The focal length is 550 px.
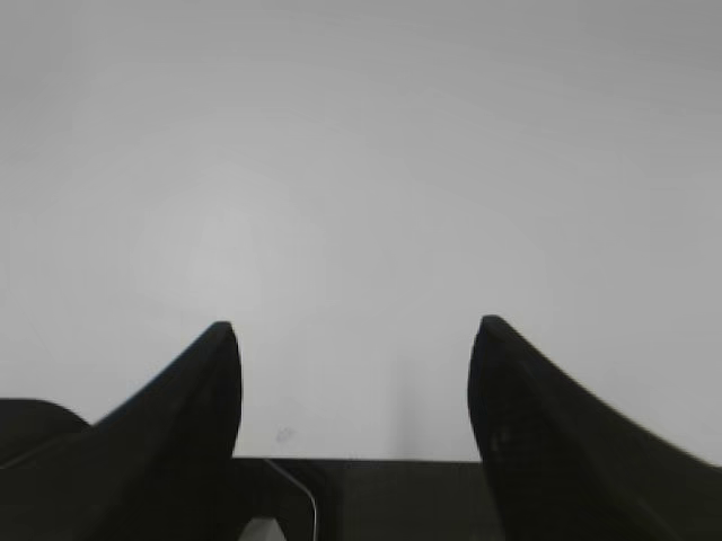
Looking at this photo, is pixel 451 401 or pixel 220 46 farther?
pixel 220 46

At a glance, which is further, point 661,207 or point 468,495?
point 661,207

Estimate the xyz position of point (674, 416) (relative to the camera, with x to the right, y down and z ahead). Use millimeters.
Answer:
(150, 80, 269)

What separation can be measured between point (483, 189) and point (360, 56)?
0.099 m

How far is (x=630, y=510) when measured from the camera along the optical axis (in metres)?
0.061

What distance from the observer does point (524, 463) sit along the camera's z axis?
92 millimetres

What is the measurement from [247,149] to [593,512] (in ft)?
0.846

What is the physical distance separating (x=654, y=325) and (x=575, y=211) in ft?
0.223

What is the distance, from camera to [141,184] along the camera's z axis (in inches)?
11.46

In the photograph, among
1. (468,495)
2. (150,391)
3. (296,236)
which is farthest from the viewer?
(296,236)

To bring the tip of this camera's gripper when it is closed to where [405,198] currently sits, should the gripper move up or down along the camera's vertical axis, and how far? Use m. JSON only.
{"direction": "up", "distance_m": 0.052}

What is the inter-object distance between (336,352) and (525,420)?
0.190 metres

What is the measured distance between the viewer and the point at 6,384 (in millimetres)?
273

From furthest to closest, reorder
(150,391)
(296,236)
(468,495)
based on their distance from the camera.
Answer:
(296,236) > (468,495) > (150,391)

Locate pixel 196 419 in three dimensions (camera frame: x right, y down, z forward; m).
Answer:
(-0.026, 0.027, 0.088)

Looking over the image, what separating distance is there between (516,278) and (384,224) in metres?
0.073

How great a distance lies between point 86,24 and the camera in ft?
1.006

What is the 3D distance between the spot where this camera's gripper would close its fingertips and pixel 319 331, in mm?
159

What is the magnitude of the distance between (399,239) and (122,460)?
22.5cm

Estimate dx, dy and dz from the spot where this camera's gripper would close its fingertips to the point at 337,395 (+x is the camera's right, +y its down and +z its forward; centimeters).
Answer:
(-1.1, 4.6, 15.1)

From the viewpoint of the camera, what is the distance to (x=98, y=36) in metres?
0.305

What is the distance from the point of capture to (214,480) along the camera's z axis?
101 mm

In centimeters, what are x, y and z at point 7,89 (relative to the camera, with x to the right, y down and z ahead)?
(-19.2, -8.7, 30.1)

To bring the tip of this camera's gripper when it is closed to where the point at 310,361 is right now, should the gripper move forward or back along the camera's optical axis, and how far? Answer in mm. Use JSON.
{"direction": "forward", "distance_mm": 154}

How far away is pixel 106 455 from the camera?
0.229 feet

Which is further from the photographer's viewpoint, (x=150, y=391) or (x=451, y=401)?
(x=451, y=401)

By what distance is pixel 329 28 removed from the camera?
0.306m
